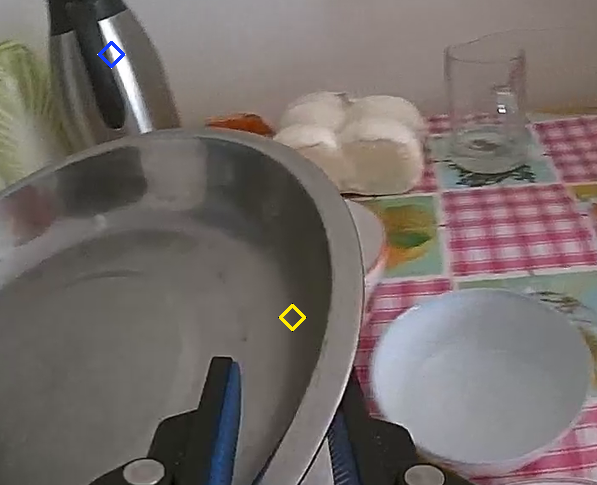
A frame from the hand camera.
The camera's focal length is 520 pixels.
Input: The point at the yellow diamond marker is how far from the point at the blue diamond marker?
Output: 0.418 metres
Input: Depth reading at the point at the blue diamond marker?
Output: 0.469 metres
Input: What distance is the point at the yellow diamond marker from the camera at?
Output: 0.155 metres
